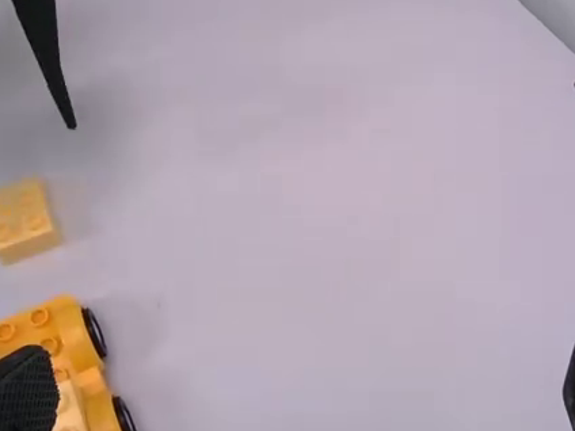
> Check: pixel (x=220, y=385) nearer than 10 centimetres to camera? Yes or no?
no
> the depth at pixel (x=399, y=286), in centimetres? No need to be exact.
32 centimetres from the camera.
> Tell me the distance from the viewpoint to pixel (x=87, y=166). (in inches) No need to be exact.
The depth is 13 inches.
